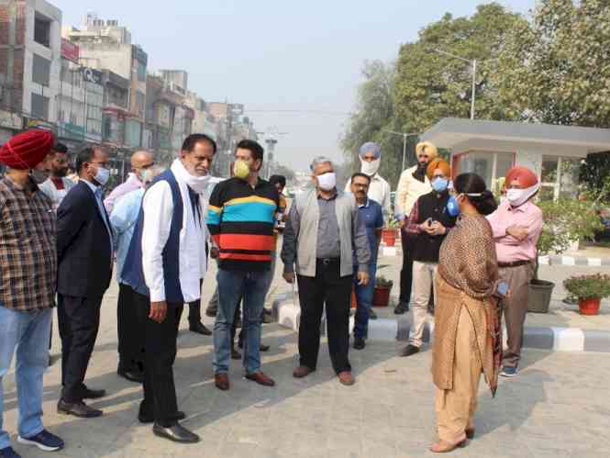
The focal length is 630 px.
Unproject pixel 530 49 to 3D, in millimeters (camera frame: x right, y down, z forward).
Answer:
(8112, -6464, 22703)

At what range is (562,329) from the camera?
262 inches

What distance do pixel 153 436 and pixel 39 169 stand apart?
5.57ft

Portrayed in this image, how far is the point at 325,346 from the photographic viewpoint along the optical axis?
6.27 metres

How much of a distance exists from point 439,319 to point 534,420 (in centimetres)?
118

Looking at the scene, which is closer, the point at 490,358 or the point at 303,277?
the point at 490,358

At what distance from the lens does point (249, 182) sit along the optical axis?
4.75 metres

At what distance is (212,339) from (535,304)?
4.08 m

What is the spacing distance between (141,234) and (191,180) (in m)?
0.45

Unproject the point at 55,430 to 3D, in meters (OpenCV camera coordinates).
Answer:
(-1.50, 1.21, 3.77)

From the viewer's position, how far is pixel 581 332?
6.61 meters

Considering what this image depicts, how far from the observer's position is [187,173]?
12.4ft

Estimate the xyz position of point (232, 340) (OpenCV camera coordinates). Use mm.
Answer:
(-656, 1014, 5693)

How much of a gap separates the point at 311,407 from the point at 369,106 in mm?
41979

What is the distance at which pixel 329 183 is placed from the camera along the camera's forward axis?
508cm

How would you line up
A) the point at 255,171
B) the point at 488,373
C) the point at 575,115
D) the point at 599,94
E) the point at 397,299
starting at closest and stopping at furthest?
the point at 488,373 < the point at 255,171 < the point at 397,299 < the point at 599,94 < the point at 575,115

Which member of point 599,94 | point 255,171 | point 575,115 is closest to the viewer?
point 255,171

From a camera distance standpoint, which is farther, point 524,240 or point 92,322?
point 524,240

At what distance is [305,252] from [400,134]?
37.3 m

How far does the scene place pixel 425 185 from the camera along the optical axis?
23.4 feet

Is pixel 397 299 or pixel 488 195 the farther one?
pixel 397 299

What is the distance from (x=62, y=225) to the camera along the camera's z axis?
3989 mm

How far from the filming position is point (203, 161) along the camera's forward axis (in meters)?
3.86
